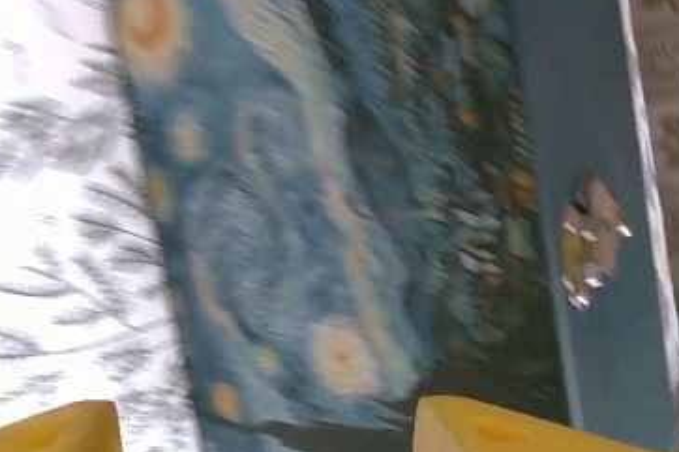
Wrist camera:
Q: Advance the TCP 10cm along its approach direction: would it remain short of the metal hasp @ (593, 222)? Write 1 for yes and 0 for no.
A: 0
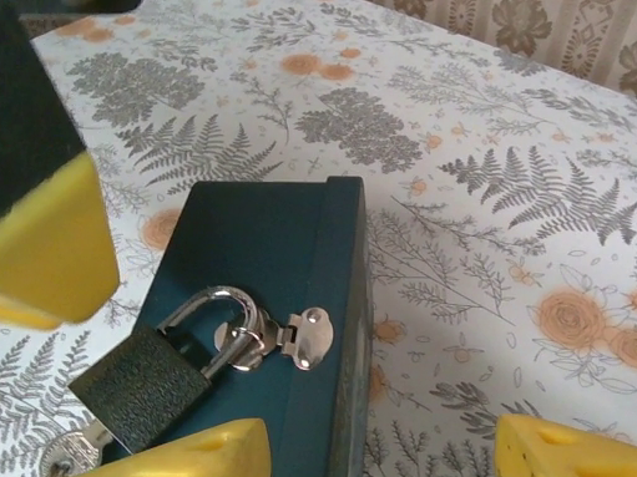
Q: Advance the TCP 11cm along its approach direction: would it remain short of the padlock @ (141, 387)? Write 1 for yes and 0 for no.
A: 0
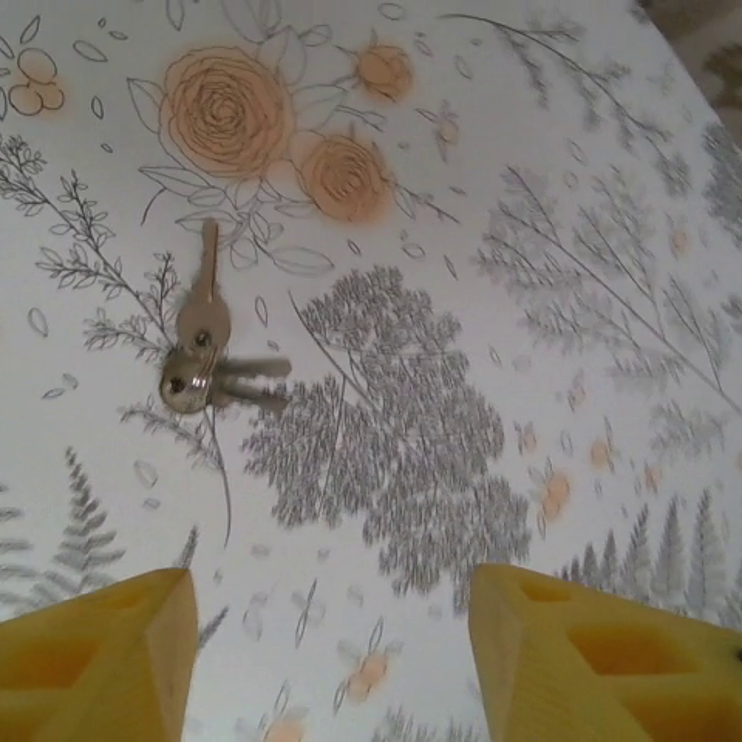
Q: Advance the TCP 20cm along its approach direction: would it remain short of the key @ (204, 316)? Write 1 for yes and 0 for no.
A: 0
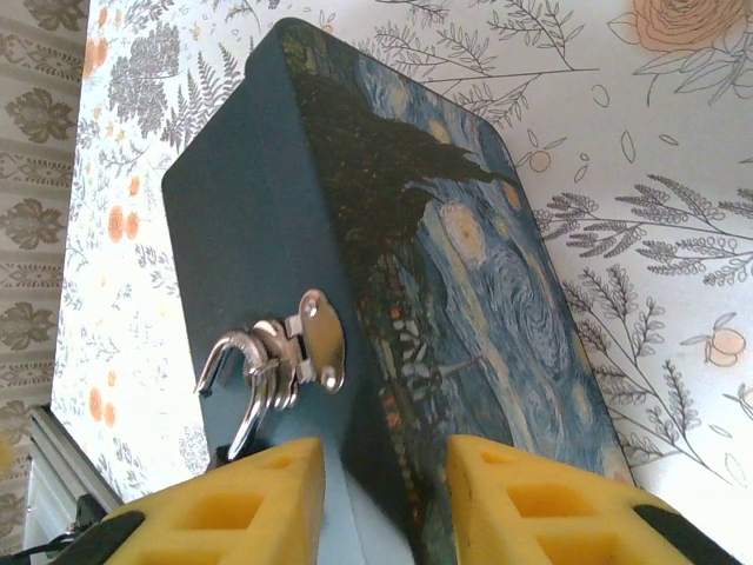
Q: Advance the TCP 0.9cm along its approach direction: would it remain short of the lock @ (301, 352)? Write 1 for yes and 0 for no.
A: 1
